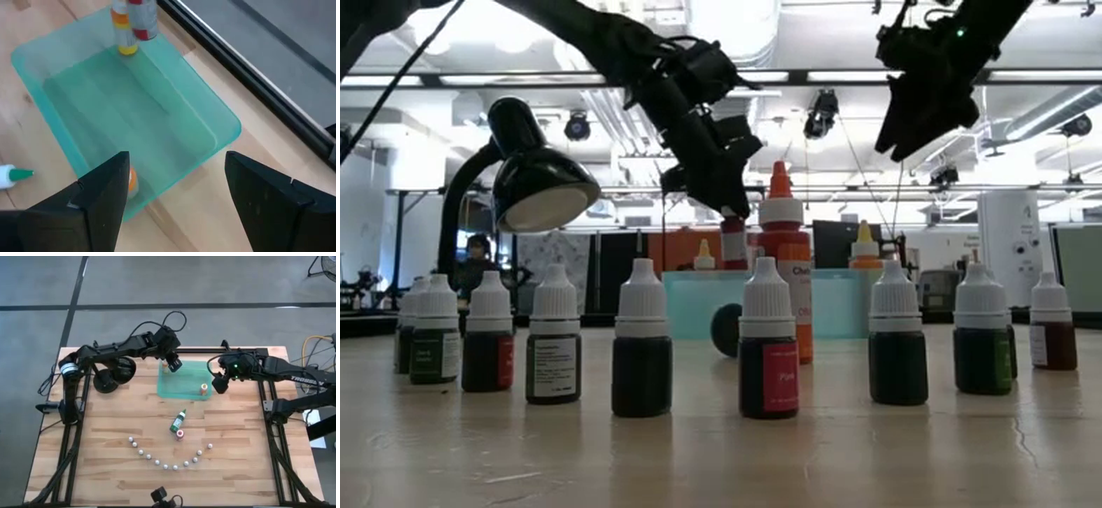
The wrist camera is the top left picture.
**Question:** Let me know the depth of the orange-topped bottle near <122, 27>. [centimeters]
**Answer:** Depth: 30.7 centimeters.

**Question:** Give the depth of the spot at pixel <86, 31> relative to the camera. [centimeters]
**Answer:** 32.6 centimeters, roughly.

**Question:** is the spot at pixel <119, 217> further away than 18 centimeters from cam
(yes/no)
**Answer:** no

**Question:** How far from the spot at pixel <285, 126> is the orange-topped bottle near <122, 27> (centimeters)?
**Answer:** It's about 27.7 centimeters.

